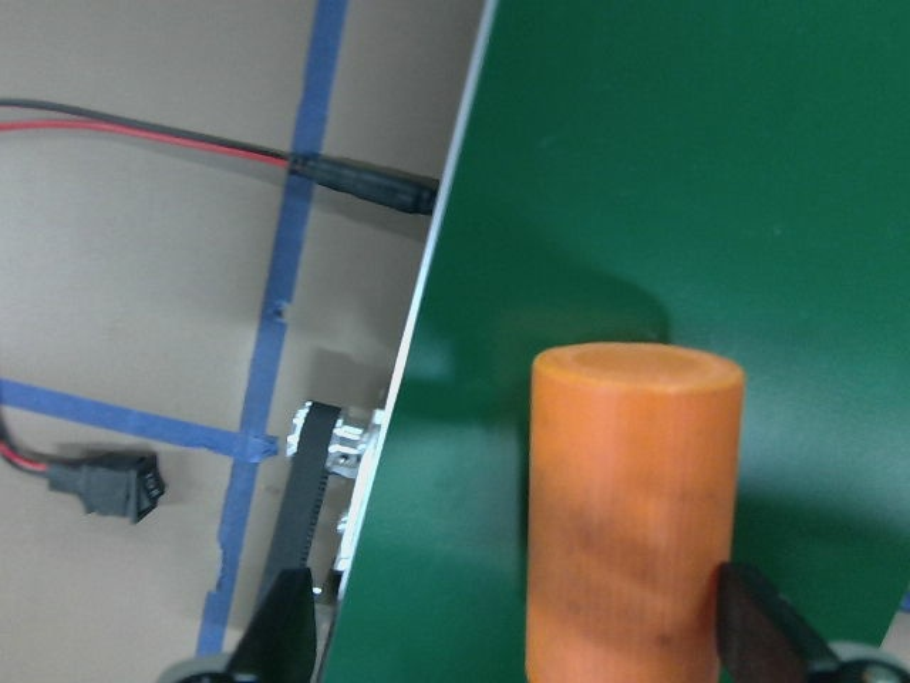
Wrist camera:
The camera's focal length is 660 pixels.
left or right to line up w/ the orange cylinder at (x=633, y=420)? right
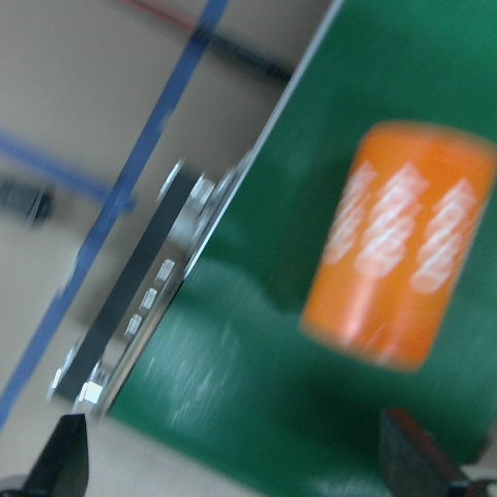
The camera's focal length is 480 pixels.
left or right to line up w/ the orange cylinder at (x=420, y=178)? right
